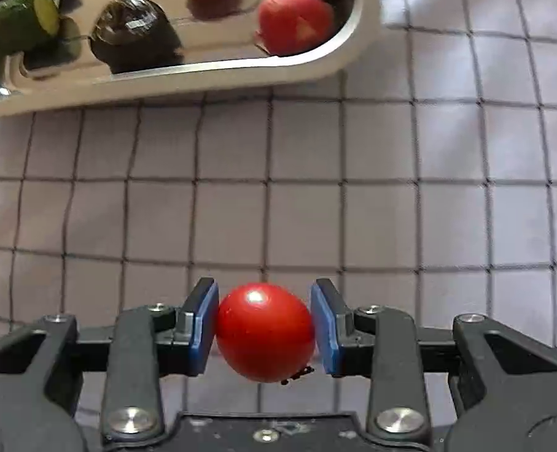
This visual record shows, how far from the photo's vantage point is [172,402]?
208 millimetres

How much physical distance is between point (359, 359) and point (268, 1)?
6.76 inches

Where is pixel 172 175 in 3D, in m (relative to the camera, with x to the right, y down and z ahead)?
(-0.053, -0.025, 0.224)

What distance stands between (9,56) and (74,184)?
4.29 inches

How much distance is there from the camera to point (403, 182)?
0.693 ft

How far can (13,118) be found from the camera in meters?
0.241

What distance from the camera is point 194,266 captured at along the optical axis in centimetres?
21.7

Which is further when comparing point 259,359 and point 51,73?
point 51,73

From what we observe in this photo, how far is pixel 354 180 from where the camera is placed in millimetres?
214

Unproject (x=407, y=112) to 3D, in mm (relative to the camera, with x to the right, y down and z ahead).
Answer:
(64, -55, 215)

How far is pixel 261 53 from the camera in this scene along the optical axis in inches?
8.99

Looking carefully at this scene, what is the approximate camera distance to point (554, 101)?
0.207 meters

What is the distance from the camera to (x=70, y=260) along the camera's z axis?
22.4 cm

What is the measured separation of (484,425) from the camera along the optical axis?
2.19 inches

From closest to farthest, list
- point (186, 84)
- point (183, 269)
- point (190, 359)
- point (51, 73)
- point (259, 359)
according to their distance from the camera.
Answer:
point (190, 359)
point (259, 359)
point (186, 84)
point (183, 269)
point (51, 73)

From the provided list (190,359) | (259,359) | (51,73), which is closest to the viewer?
(190,359)

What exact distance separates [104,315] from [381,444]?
19.2 centimetres

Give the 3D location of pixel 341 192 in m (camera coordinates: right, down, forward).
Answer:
(0.030, -0.015, 0.214)

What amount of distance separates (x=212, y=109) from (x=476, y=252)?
0.489ft

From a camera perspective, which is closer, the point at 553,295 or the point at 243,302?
the point at 243,302

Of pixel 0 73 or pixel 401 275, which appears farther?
pixel 0 73
